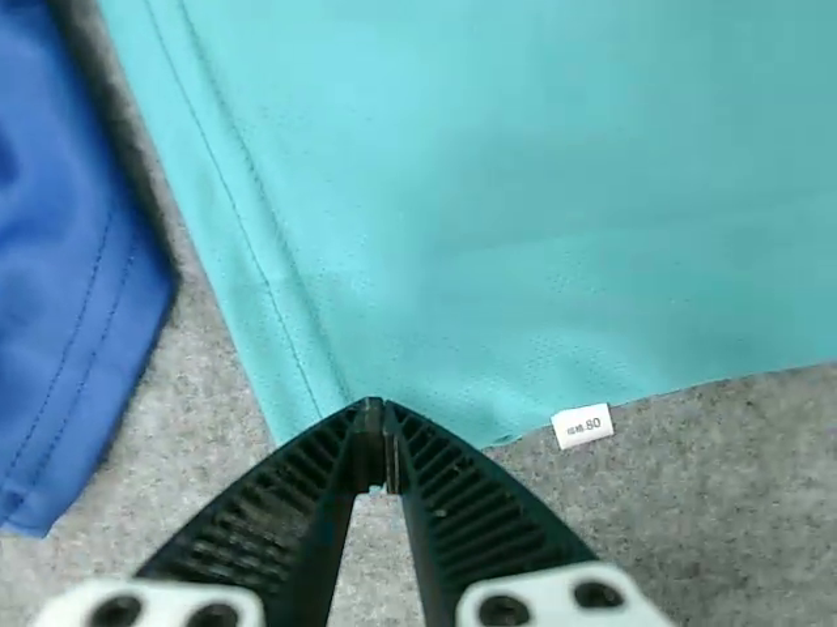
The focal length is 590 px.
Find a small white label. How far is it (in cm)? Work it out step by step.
Position in the image: (582, 427)
Endpoints: (554, 432), (609, 416)
Span in the image = sqrt((609 - 554)**2 + (432 - 416)**2) = 57 px
True span ~ 1.5 cm
Distance from the camera = focal length * true span / span in the image = 590 * 1.5 / 57 = 15.5 cm
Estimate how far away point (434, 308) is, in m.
0.145
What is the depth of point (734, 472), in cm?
16.2
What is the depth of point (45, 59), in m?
0.118
